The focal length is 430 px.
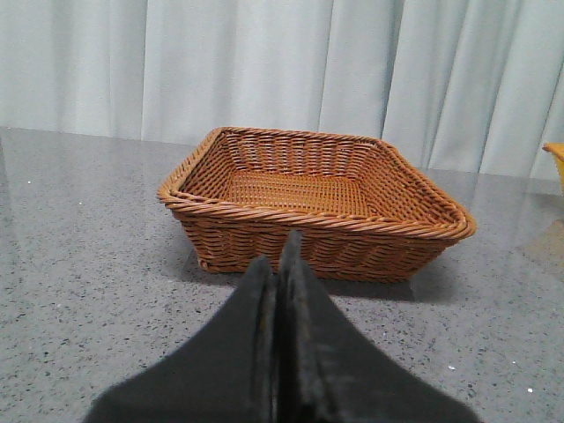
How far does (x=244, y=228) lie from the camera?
0.309 metres

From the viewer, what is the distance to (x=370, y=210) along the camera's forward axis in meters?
0.496

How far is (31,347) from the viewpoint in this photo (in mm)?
248

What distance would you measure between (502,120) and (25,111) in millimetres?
848

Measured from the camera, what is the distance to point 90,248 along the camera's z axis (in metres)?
0.371

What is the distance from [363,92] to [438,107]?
136mm

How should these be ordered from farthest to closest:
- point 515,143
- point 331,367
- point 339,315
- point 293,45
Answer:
point 515,143, point 293,45, point 339,315, point 331,367

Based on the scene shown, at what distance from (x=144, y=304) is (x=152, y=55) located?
547 millimetres

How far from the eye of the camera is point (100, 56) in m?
0.736

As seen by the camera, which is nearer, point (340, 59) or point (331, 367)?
point (331, 367)

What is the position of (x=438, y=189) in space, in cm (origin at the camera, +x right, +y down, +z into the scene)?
(14.4, -0.2, 40.2)

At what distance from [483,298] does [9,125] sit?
0.808m

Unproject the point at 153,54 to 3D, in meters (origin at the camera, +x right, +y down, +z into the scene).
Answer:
(-0.217, -0.232, 0.733)

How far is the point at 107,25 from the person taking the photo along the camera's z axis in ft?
2.359

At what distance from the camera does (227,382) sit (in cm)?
6.2

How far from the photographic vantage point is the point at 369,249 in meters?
0.319

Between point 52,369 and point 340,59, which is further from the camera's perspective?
point 340,59
